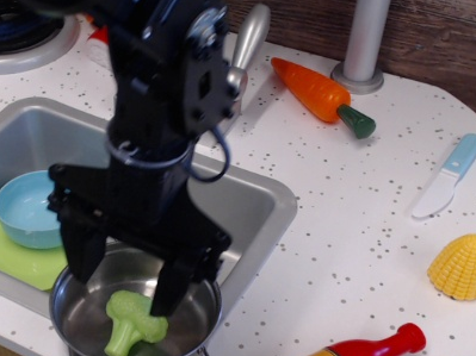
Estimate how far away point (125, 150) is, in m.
0.33
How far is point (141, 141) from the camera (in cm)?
32.3
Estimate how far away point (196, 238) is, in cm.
35.8
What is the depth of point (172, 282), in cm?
37.4
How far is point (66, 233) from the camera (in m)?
0.39
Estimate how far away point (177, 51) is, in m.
0.27
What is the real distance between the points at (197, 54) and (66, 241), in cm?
14.8
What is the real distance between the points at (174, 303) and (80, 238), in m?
0.06
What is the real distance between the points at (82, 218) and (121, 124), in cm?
7.2
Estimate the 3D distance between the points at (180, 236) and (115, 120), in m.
0.07
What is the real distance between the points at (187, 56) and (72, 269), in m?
0.17
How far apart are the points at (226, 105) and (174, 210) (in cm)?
6.6
